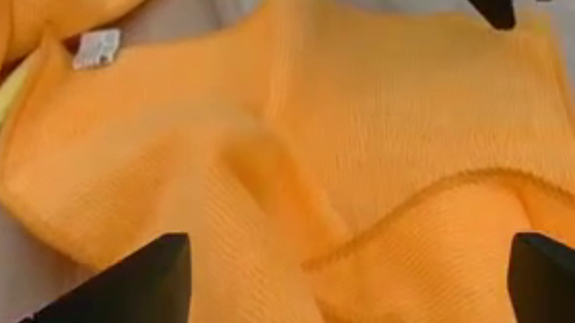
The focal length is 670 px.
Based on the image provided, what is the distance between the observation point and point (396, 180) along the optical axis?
26.7 centimetres

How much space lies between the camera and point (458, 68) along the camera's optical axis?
31.9 cm

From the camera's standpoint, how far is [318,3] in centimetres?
33.8

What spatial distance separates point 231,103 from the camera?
1.019 feet

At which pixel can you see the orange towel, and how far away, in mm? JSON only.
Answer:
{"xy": [409, 161], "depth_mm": 276}

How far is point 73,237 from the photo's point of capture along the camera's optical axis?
0.23 metres

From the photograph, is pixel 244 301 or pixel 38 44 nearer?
pixel 244 301

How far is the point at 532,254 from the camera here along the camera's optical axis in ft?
0.33

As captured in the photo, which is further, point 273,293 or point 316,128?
point 316,128

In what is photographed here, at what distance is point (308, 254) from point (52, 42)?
0.594 feet

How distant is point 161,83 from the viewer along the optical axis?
1.058 ft

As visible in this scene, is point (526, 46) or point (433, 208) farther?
point (526, 46)

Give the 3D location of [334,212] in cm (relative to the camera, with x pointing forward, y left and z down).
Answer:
(25.1, -1.8, 1.9)

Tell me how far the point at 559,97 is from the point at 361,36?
10.0 cm

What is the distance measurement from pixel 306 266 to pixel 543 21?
198 mm

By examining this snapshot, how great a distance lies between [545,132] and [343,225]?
105 mm

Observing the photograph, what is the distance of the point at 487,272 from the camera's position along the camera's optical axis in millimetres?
218

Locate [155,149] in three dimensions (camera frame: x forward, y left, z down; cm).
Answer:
(23.2, 4.5, -0.4)
